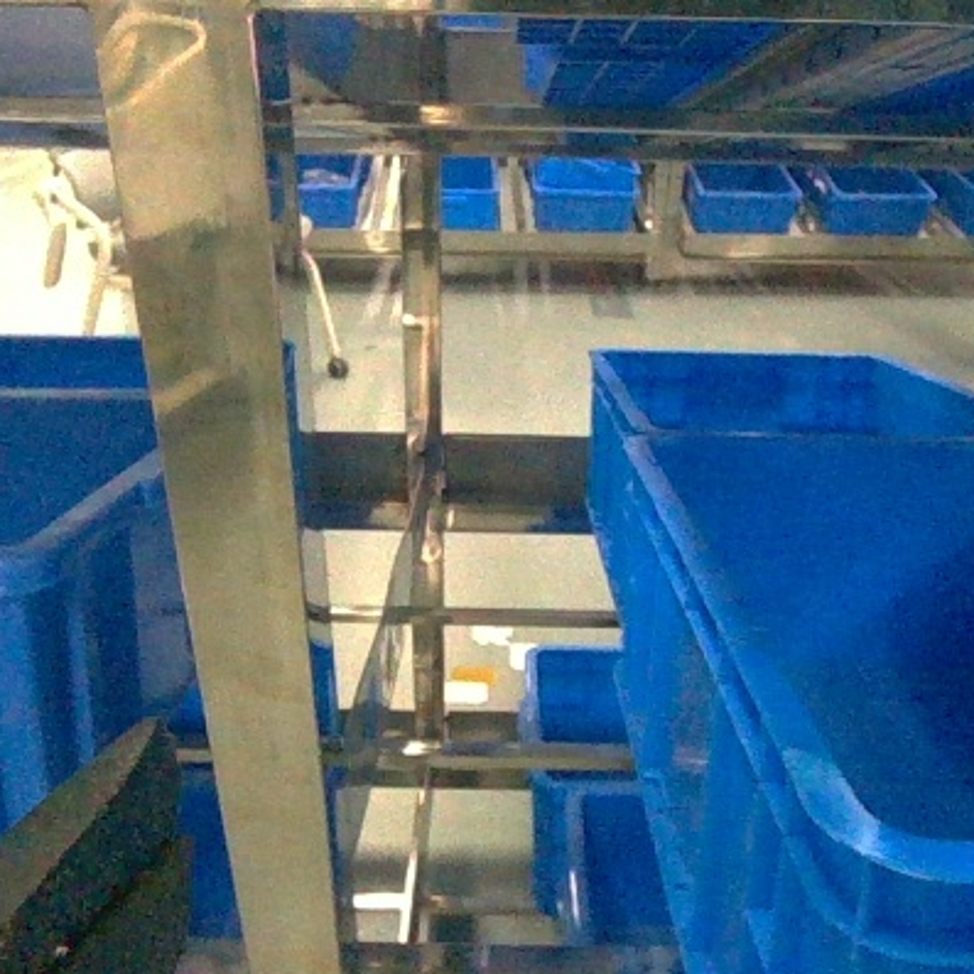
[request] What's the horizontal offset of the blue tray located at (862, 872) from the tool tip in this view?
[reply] 79 mm to the right
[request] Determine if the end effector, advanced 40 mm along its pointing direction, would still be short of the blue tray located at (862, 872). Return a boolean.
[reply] true
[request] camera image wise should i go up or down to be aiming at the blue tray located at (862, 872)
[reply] down
